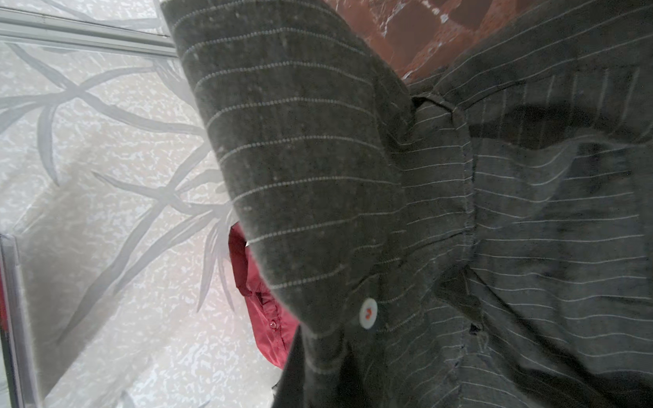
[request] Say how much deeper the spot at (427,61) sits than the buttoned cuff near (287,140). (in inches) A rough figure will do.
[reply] 6
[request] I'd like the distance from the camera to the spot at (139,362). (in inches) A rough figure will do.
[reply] 18
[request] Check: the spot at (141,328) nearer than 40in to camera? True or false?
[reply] True.
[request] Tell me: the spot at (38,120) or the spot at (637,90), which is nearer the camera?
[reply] spot at (637,90)
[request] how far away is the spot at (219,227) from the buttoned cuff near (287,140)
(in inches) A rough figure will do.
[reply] 22
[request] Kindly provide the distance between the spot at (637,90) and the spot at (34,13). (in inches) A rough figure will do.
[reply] 29
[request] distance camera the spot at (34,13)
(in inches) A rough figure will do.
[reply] 16
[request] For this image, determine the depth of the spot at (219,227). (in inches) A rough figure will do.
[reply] 23
